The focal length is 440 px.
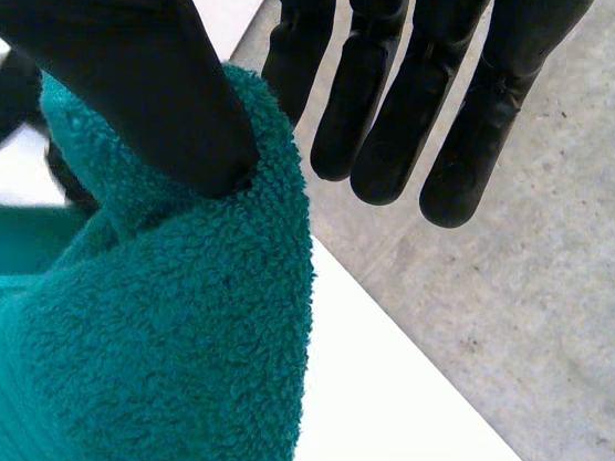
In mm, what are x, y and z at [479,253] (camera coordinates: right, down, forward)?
(274, 37, 689)

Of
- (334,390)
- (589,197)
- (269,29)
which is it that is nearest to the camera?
(334,390)

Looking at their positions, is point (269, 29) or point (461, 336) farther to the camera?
point (269, 29)

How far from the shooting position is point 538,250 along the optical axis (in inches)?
25.27

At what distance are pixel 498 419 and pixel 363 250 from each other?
345mm

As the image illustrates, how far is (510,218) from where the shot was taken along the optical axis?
664 millimetres

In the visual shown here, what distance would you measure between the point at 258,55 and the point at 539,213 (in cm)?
66.5

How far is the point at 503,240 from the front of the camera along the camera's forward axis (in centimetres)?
66.9

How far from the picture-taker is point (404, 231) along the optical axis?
0.761 m

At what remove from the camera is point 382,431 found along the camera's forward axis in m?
0.503

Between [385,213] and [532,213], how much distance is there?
0.240m

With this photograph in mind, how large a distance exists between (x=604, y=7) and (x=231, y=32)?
0.720m

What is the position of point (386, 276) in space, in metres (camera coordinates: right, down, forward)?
(0.141, 0.082, 0.780)

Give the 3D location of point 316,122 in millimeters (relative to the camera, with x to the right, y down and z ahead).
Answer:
(19, -217, 867)

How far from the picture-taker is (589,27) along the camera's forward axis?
1.987 feet

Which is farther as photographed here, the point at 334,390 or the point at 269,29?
the point at 269,29

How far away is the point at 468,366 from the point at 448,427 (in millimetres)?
130

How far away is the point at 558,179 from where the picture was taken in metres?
0.628

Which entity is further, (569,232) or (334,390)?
(569,232)

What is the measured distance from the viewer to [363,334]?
65.8cm

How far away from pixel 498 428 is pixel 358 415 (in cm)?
30.5

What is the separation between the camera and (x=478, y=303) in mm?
690

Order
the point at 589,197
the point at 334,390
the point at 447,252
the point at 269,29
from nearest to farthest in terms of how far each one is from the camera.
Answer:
the point at 334,390 < the point at 589,197 < the point at 447,252 < the point at 269,29
